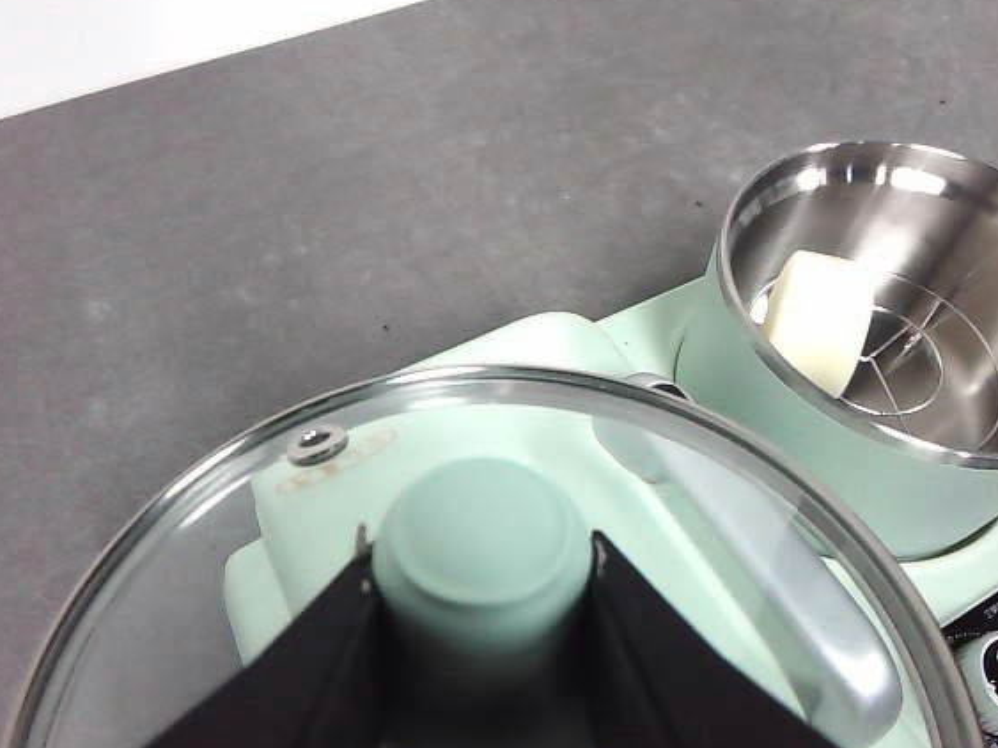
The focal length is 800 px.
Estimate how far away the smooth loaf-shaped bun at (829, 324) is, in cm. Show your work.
Actual span ≈ 3.9 cm
Edges: (767, 308), (866, 334)
Span in pixels = √((866 - 767)² + (334 - 308)²) = 102 px
Depth = focal length × actual span / span in pixels = 800 × 3.9 / 102 = 30.6 cm
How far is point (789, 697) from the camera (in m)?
0.23
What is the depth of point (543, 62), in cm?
60.2
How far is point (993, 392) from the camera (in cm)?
34.4
